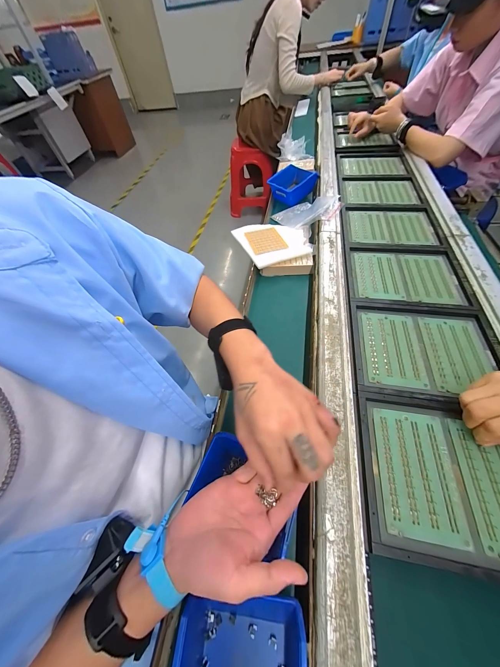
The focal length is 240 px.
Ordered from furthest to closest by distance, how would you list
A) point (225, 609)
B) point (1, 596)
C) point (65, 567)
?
point (225, 609), point (65, 567), point (1, 596)

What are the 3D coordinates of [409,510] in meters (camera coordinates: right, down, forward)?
(0.181, 0.201, 0.275)

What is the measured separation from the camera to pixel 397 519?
272mm

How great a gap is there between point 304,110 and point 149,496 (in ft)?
6.494

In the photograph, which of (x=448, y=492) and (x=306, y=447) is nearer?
(x=306, y=447)

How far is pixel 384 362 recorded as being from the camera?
38.4 centimetres

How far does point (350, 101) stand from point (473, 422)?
5.752ft

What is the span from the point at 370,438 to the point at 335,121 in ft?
4.335

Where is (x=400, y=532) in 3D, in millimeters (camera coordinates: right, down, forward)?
(165, 219, 266)

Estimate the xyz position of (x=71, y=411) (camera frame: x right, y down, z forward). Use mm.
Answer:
(-148, 64, 197)

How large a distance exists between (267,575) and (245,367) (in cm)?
18.2

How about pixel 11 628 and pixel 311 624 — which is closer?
pixel 11 628

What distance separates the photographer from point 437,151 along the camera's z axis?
0.749m

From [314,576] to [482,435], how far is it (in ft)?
0.823

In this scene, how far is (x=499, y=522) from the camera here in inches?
10.41

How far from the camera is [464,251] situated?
1.675 feet

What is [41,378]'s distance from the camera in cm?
17.0

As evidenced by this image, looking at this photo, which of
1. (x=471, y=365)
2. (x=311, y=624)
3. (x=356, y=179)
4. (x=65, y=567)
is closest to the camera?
(x=65, y=567)

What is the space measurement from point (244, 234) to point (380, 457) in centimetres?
57.7

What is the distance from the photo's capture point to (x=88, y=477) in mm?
220

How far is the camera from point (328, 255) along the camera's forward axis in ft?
1.737

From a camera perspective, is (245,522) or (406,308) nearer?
(245,522)

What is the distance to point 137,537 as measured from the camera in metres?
0.233
